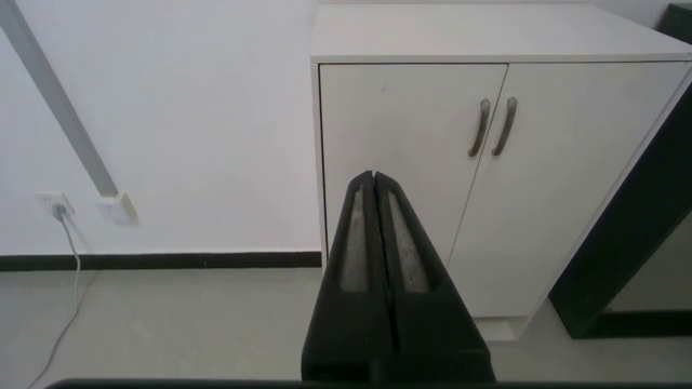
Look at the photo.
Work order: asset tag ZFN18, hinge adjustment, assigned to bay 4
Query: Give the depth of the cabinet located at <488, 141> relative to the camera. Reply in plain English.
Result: Its depth is about 54.3 cm.
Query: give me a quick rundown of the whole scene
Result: A dark gripper with its two fingers together points into an indoor space with a pale floor and a white wall. A white storage unit with curved metal handles stands behind it, and a dark frame is at the right edge. On the left, a cable is plugged into a wall outlet and runs down to the floor.
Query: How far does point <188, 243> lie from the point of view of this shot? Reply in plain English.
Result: Roughly 109.8 cm from the viewpoint.
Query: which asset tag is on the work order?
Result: The asset tag on the work order is ZFN18.
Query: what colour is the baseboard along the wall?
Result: Black or very dark
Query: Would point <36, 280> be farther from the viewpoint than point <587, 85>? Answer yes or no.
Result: Yes
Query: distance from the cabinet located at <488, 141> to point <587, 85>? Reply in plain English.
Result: Somewhere around 14.8 cm.
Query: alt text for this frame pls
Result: Wrist-camera view of a black gripper in front of a white two-door cabinet against a white wall.
